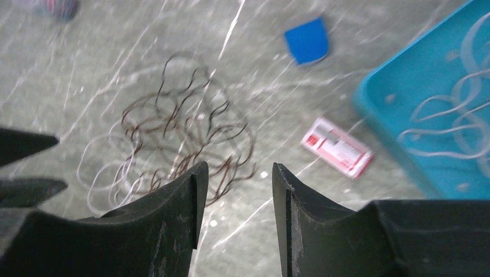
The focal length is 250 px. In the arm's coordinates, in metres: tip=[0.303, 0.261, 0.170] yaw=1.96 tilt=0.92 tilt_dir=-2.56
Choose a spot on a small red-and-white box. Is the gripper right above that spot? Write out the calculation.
Small red-and-white box: at (349, 156)
Spot straight below the gripper: (279, 155)
Offset right in the image ~ 0.079 m
Offset up in the image ~ 0.001 m
Image right, in the arm's axes = (cos(yaw), sin(yaw)) = (cos(1.96), sin(1.96)) = (-0.379, 0.925)
Image up, in the arm's axes = (-sin(yaw), cos(yaw)) = (-0.925, -0.379)
Move = offset right * image right + offset up * image up = 0.079 * (-0.379, 0.925) + 0.001 * (-0.925, -0.379) = (-0.031, 0.073) m
New position = tip + move = (0.303, 0.261) + (-0.031, 0.073) = (0.272, 0.334) m
Length of the move = sqrt((-0.031)**2 + 0.073**2) = 0.079 m
Lined up (within 0.02 m)? 0.079 >= 0.02, so no
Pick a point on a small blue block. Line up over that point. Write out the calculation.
Small blue block: at (307, 40)
Spot straight below the gripper: (279, 155)
Offset right in the image ~ 0.035 m
Offset up in the image ~ 0.130 m
Image right, in the arm's axes = (cos(yaw), sin(yaw)) = (cos(1.96), sin(1.96)) = (-0.379, 0.925)
Image up, in the arm's axes = (-sin(yaw), cos(yaw)) = (-0.925, -0.379)
Move = offset right * image right + offset up * image up = 0.035 * (-0.379, 0.925) + 0.130 * (-0.925, -0.379) = (-0.134, -0.017) m
New position = tip + move = (0.303, 0.261) + (-0.134, -0.017) = (0.169, 0.244) m
Length of the move = sqrt((-0.134)**2 + (-0.017)**2) = 0.135 m
Already lined up (within 0.02 m)? 0.135 >= 0.02, so no
